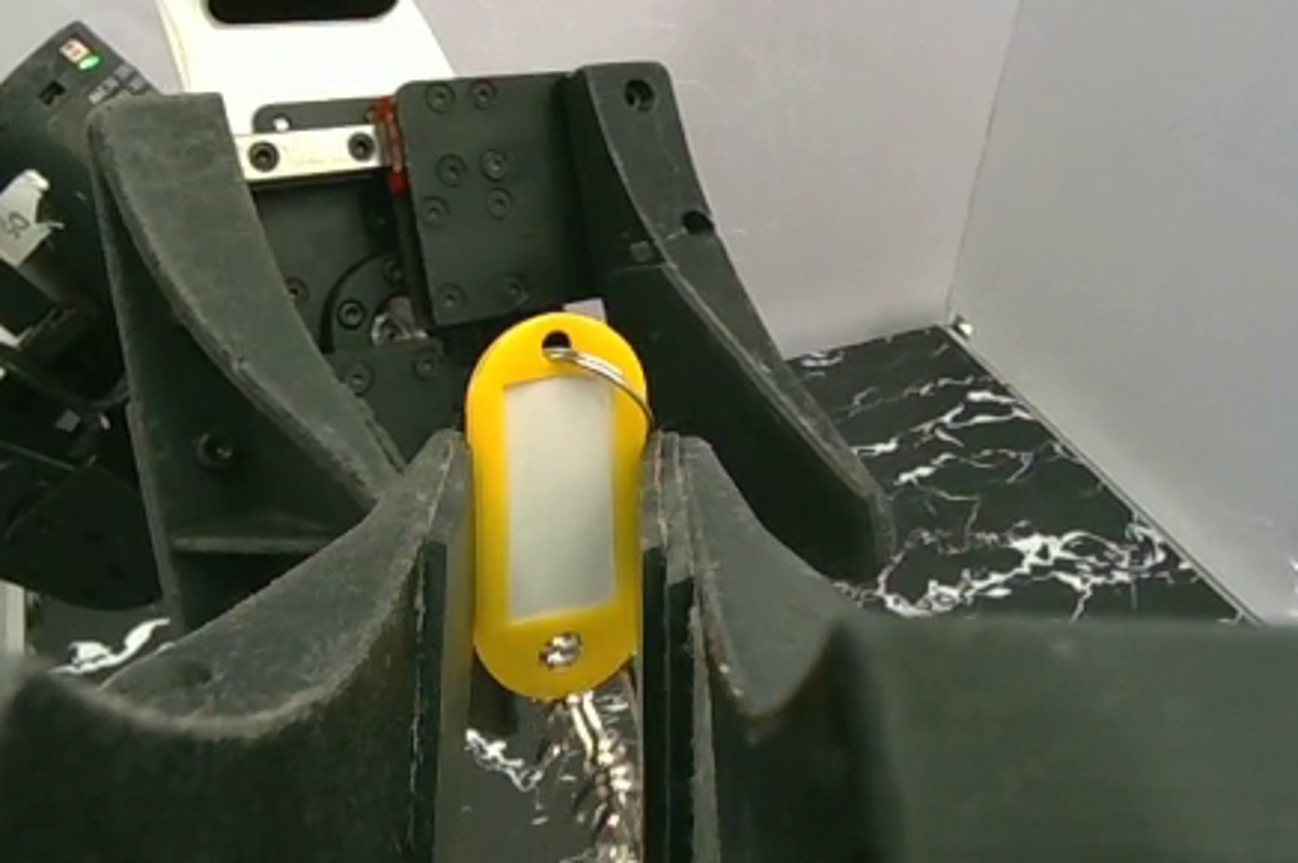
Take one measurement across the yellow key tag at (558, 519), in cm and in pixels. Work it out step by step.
True span ≈ 4.5 cm
Endpoints: (558, 313), (558, 697)
Span in pixels = 697 - 313 = 384 px
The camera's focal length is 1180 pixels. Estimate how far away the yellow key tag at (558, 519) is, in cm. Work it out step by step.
Distance from the camera = focal length * true span / span in pixels = 1180 * 4.5 / 384 = 13.8 cm
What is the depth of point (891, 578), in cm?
75.8
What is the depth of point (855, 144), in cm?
88.8
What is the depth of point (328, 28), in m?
0.241
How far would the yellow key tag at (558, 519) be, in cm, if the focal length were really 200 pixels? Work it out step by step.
Distance from the camera = focal length * true span / span in pixels = 200 * 4.5 / 384 = 2.3 cm
